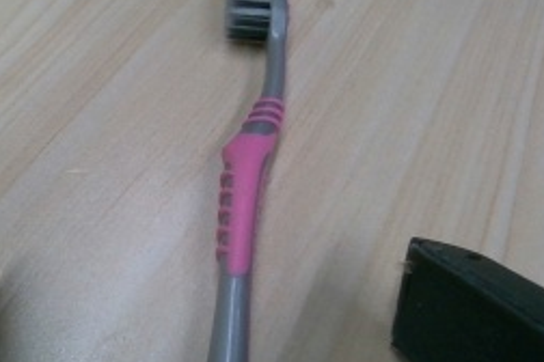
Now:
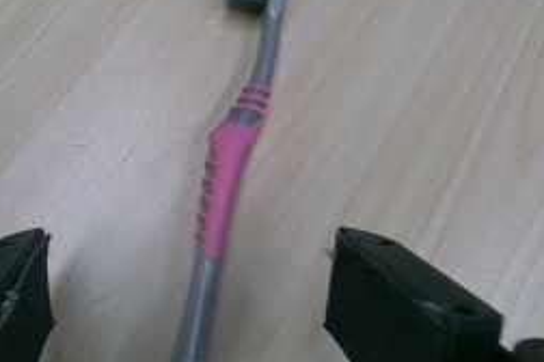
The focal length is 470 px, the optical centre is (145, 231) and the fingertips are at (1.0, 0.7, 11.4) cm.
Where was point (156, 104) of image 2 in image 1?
[162, 131]
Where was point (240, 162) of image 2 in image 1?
[260, 173]
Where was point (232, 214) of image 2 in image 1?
[257, 228]
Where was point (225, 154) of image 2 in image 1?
[242, 164]
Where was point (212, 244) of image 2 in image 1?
[238, 259]
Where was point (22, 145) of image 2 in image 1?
[19, 176]
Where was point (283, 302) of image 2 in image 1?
[332, 331]
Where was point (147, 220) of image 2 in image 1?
[159, 247]
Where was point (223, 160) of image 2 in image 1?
[240, 169]
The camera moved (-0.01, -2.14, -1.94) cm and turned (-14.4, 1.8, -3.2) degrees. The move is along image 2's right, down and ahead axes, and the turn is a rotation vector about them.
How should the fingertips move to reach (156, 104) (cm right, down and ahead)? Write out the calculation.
In image 1: (162, 131)
Lens distortion: small
With the camera's turn undone = (162, 131) rotated by (14.4, -1.8, 3.2) degrees = (158, -1)
Disparity in y = -1 - 104 = -105 px
Pixels from centre = -1 - 231 = -232 px
Depth = (focal length × move down - pixels from centre × move ahead) / disparity = (470 × (-2.14) - (-232) × (-1.94)) / (-105) = (-1005.8 - 450.08) / (-105) = -1455.88 / (-105) = 13.9 cm
Right of the camera = (x - centre x) × depth / focal length = (156 - 145) × 13.9 / 470 = 0.3 cm
Down from the camera = (y - centre y) × depth / focal length = (104 - 231) × 13.9 / 470 = -3.8 cm
From the fingertips = (right, down, depth) - fingertips = (0.3, -3.8, 13.9) - (1.0, 0.7, 11.4) = (-0.7, -4.5, 2.5) cm
Between the fingers? no
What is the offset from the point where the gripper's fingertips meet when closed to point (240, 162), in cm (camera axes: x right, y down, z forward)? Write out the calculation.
In image 1: (260, 173)
Lens distortion: small
With the camera's turn undone = (260, 173) rotated by (14.4, -1.8, 3.2) degrees = (258, 54)
Disparity in y = 54 - 162 = -108 px
Pixels from centre = 54 - 231 = -177 px
Depth = (focal length × move down - pixels from centre × move ahead) / disparity = (470 × (-2.14) - (-177) × (-1.94)) / (-108) = (-1005.8 - 343.38) / (-108) = -1349.18 / (-108) = 12.5 cm
Right of the camera = (x - centre x) × depth / focal length = (240 - 145) × 12.5 / 470 = 2.5 cm
Down from the camera = (y - centre y) × depth / focal length = (162 - 231) × 12.5 / 470 = -1.8 cm
From the fingertips = (right, down, depth) - fingertips = (2.5, -1.8, 12.5) - (1.0, 0.7, 11.4) = (1.5, -2.5, 1.1) cm
Between the fingers? no
